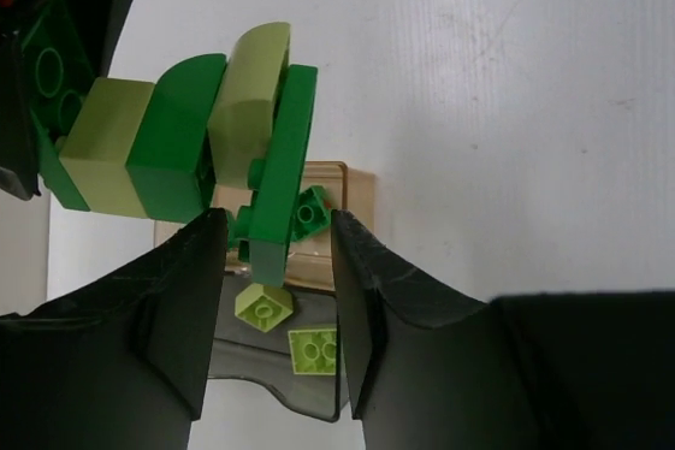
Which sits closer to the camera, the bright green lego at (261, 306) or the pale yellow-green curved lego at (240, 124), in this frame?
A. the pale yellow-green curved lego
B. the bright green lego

A

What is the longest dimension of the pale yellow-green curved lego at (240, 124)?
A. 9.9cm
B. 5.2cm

B

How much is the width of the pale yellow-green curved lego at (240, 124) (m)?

0.017m

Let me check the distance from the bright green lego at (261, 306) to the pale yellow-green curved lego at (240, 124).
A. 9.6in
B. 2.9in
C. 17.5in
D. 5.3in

A

